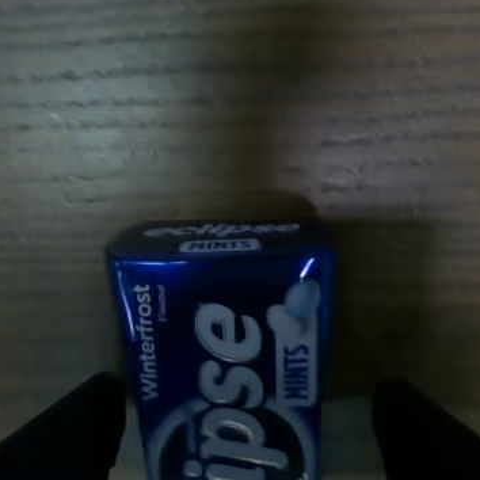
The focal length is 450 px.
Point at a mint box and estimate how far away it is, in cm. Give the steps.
Pixel: (223, 351)
Endpoints: (126, 349), (326, 349)
Apparent span = 326 − 126 = 200 px
Physical span ≈ 3.3 cm
Depth = focal length × physical span ÷ apparent span = 450 × 3.3 ÷ 200 = 7.4 cm
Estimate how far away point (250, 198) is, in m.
0.089
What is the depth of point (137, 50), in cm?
8.3
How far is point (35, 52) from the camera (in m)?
0.083
